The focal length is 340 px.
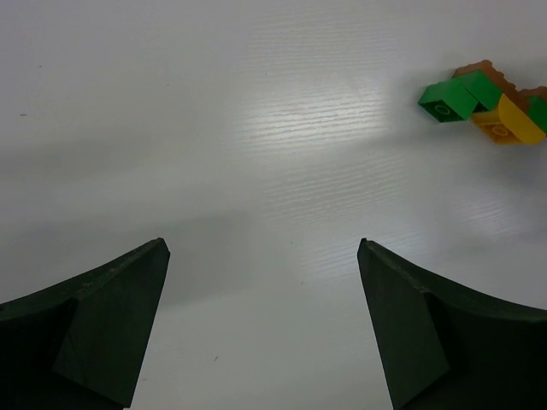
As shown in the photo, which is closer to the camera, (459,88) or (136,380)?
(136,380)

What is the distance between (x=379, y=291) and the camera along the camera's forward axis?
0.121m

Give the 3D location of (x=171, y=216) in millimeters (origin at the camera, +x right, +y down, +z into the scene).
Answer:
(-83, 9, 264)

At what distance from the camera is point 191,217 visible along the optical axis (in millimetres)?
268

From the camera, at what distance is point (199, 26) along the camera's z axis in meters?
0.246

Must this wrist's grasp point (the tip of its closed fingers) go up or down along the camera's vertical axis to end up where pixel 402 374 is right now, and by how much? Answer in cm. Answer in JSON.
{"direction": "down", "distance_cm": 3.2}

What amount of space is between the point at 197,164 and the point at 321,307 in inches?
6.65

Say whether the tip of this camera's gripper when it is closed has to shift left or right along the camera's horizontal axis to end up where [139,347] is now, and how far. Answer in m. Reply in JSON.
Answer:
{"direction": "left", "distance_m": 0.043}

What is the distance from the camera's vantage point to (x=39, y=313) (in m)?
0.071

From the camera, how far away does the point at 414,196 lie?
0.311 m

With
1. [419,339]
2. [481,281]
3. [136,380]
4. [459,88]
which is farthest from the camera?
[481,281]

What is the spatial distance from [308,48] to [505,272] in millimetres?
306

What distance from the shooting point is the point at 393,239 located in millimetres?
313

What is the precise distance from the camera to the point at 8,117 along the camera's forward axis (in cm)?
22.8

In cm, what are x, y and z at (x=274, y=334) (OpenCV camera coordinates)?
(-0.2, 11.6, 30.1)

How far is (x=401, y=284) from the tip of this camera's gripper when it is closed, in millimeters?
67

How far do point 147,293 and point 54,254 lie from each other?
0.556 ft

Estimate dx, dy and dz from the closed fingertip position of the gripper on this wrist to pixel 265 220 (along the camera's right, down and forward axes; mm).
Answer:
(-3, -6, 133)

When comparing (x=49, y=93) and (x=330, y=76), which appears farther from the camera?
(x=330, y=76)

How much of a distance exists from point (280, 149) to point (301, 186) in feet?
0.117

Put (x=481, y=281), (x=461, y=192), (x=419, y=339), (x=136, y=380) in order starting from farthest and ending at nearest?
(x=481, y=281) > (x=461, y=192) > (x=136, y=380) > (x=419, y=339)

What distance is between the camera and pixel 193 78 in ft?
0.824

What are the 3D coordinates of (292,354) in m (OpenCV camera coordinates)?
(0.015, 0.138, 0.309)

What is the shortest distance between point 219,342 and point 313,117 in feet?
0.686

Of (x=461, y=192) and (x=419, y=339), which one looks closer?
(x=419, y=339)

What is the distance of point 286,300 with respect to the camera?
0.298 m

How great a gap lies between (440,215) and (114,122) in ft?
0.972
